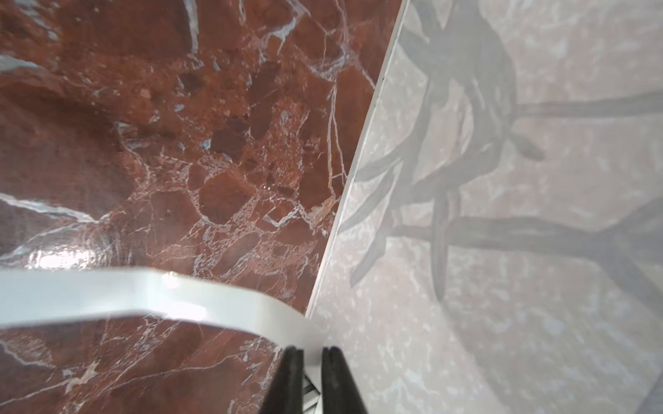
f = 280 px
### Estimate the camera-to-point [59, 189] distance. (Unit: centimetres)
11.9cm

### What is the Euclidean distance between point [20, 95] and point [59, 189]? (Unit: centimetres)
3.8cm

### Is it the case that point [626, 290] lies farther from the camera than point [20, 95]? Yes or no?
Yes

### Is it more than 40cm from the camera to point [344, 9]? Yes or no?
No

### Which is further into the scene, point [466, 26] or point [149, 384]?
Point [466, 26]

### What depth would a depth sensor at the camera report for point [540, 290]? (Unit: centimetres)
23.0cm

